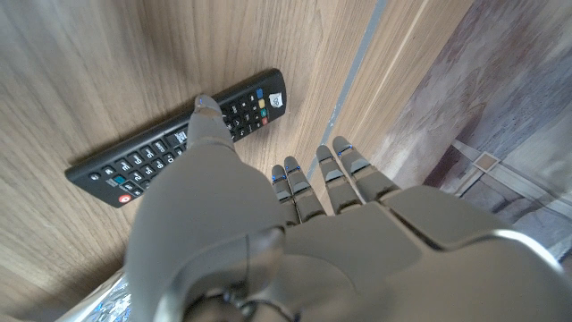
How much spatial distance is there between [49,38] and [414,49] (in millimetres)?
415

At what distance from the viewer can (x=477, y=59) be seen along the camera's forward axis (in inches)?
13.59

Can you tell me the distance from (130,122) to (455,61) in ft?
1.686

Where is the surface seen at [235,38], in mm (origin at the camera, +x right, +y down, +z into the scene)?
(-35, -88, 150)

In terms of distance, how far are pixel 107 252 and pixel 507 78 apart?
59.1 centimetres

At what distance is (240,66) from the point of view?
0.166 metres

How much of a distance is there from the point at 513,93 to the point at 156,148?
0.497 metres

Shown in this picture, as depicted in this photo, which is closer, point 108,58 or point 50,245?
point 108,58

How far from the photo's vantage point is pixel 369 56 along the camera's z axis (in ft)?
0.867

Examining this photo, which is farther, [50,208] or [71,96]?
[50,208]

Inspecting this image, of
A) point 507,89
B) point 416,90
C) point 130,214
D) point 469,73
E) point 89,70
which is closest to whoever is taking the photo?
point 89,70

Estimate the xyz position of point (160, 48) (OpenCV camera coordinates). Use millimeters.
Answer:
(-77, -68, 126)

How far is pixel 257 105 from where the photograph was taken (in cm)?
17.7

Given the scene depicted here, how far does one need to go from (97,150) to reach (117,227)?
0.090 meters

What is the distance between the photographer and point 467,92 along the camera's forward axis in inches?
14.31

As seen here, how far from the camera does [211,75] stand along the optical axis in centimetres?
15.6

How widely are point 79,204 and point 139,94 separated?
10.0 centimetres

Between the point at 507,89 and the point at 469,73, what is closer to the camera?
the point at 507,89

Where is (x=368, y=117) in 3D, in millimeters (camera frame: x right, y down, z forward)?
(169, -87, 387)

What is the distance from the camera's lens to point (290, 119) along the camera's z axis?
0.249 m

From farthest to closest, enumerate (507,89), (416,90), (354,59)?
(416,90), (507,89), (354,59)

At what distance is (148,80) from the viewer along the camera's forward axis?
0.133 m

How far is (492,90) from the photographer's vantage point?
334 millimetres
